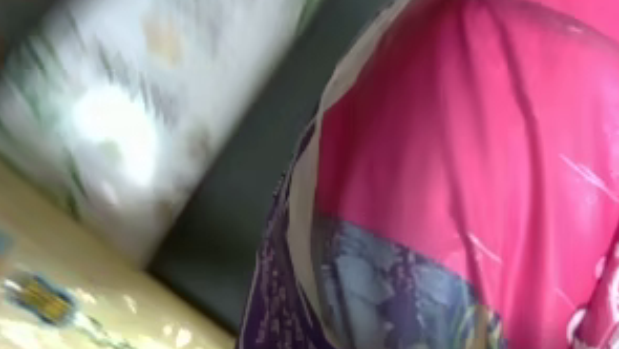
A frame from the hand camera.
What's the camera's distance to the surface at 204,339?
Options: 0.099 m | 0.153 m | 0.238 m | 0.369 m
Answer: 0.238 m
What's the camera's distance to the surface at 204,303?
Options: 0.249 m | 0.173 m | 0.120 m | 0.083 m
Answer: 0.249 m
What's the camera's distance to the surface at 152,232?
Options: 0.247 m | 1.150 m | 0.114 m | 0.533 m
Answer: 0.247 m
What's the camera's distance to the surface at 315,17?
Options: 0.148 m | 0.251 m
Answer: 0.251 m
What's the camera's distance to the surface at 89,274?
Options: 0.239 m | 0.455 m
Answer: 0.239 m
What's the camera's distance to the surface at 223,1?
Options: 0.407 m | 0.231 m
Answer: 0.231 m
